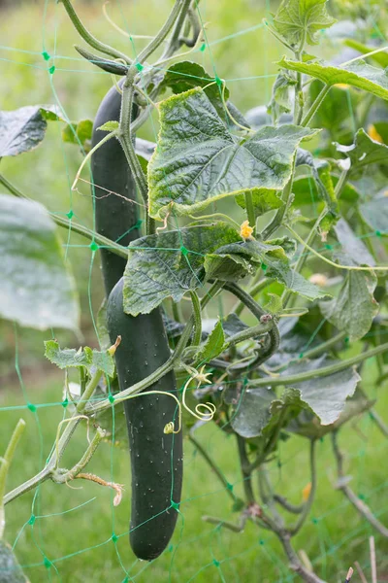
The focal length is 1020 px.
**Estimate the physical length of the large cucumber leaf at column 212, row 156 from the picture. Tell me briefly.**
The estimate for the length of the large cucumber leaf at column 212, row 156 is 145mm.

**How far away does the large cucumber leaf at column 212, row 156 sit from the point where this was shot? Tell me briefly.**
The large cucumber leaf at column 212, row 156 appears at a camera distance of 879mm.

